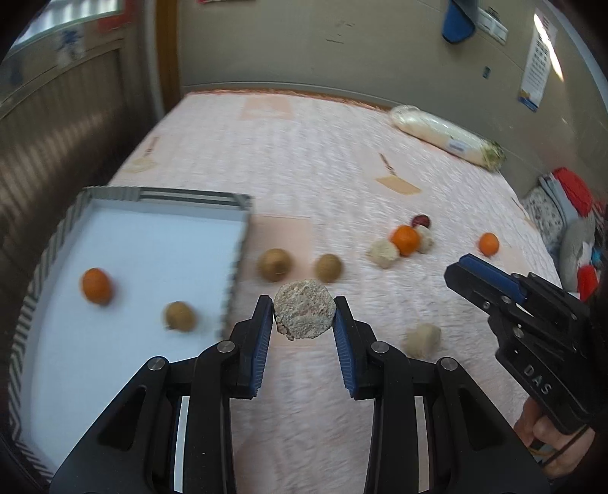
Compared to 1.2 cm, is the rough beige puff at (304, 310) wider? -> yes
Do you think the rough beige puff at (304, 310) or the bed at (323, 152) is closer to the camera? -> the rough beige puff
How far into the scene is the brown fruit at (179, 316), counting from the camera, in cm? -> 14.8 cm
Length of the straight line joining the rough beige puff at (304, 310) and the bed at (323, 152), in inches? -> 11.5 in
